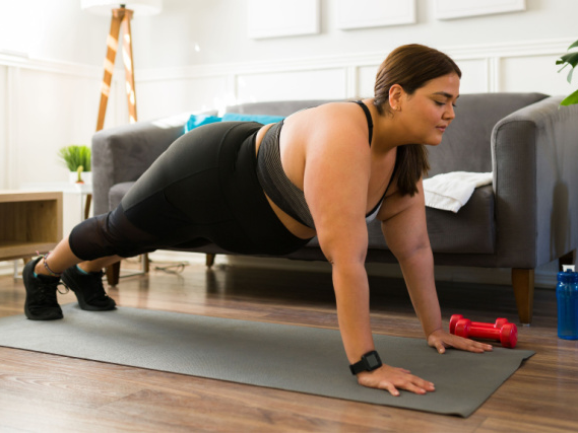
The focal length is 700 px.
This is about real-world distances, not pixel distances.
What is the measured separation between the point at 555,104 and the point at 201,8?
2143 mm

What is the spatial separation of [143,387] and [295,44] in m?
2.39

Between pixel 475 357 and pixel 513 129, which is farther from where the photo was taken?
pixel 513 129

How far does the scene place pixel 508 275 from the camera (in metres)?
3.08

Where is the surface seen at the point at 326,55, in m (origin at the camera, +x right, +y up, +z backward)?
(0.19, 0.80, -3.51)

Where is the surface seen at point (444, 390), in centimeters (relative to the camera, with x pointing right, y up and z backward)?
(33, -37, -149)

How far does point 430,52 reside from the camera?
160 cm

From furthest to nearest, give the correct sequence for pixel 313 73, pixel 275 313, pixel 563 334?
pixel 313 73, pixel 275 313, pixel 563 334

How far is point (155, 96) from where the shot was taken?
404 cm

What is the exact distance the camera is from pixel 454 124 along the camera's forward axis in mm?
2953

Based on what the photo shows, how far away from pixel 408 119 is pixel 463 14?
1749mm

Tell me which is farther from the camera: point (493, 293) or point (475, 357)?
point (493, 293)

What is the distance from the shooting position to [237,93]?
3.79 meters

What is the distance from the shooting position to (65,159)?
344 centimetres

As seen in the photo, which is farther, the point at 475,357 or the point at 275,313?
the point at 275,313

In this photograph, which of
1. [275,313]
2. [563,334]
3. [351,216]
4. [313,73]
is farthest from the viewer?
[313,73]

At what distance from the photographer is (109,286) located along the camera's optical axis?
3097 millimetres

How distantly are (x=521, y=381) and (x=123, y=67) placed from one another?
324cm

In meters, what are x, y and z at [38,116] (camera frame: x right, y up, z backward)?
(-1.30, 0.52, -3.72)

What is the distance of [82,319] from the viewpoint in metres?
2.34

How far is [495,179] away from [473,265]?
29 centimetres

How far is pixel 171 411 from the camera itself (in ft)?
4.69

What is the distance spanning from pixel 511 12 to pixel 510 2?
0.05 m
